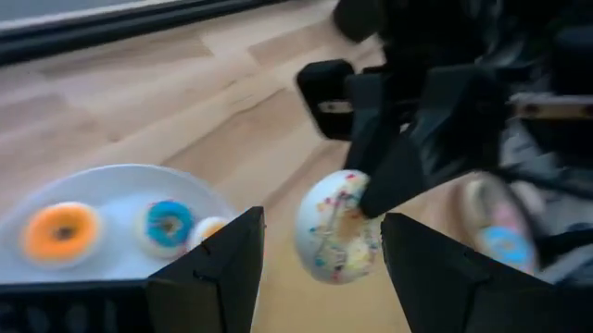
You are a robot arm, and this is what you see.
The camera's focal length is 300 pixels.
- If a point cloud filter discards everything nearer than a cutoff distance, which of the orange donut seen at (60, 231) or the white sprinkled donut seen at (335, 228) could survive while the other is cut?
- The orange donut.
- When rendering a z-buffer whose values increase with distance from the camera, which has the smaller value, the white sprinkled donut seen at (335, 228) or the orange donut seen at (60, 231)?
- The white sprinkled donut.
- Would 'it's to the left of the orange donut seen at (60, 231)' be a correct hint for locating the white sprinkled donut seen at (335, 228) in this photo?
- No.
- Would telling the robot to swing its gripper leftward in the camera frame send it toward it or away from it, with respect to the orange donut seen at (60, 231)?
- Toward it.
